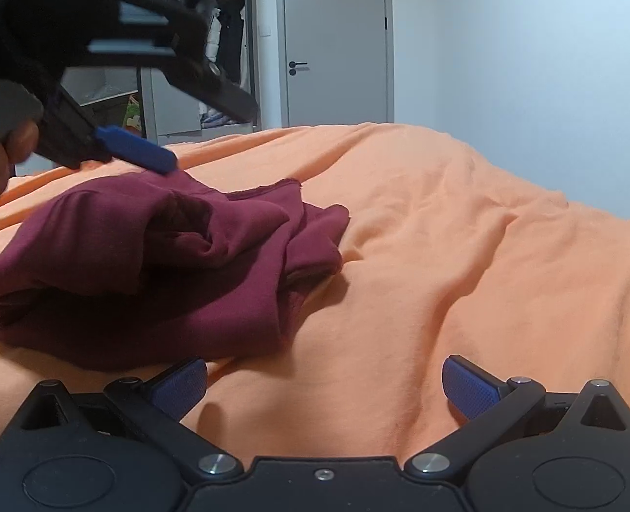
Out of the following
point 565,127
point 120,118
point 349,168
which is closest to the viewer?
point 349,168

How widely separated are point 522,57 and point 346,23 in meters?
1.412

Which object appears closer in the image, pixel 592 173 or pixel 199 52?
pixel 199 52

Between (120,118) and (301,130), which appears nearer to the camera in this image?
(301,130)

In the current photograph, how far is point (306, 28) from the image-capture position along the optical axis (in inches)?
88.69

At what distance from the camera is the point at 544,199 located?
1.033ft

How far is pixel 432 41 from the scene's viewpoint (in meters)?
2.271

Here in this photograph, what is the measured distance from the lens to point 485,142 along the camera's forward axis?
72.53 inches

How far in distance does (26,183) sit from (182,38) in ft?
2.160

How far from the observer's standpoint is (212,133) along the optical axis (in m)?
2.531

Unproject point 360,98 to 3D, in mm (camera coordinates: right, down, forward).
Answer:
(333, -1182, 2516)

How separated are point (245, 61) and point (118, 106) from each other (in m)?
1.266

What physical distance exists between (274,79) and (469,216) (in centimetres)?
250.4

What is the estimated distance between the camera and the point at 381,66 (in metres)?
2.400

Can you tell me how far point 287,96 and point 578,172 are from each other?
6.638ft

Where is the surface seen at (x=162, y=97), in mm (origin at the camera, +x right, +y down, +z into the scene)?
(-1154, -1199, 2378)

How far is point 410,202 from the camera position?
0.333 m

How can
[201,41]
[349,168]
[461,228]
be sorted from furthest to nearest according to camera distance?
[349,168]
[461,228]
[201,41]

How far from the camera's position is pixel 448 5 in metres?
1.870

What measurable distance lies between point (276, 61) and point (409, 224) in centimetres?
252.4

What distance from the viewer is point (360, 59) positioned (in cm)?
237.6

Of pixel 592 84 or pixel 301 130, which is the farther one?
pixel 592 84

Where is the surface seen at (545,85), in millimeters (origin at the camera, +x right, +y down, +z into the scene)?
(990, -753, 1211)
